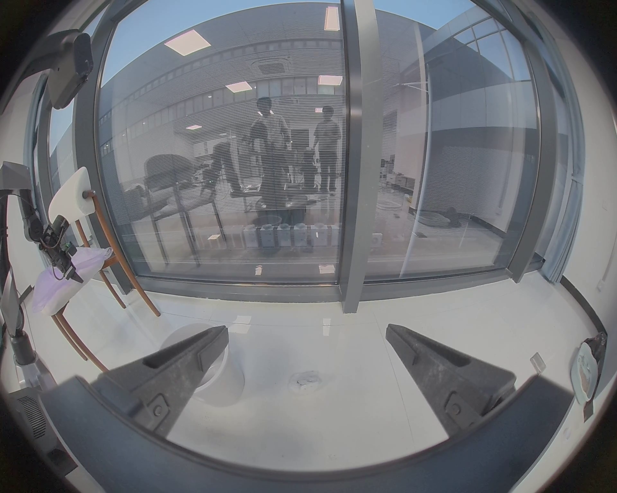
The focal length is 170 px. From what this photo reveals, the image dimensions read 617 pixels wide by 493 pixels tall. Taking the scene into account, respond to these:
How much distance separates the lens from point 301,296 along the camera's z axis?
81.1 cm

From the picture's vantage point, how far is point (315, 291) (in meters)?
0.803

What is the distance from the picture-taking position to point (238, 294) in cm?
81.2
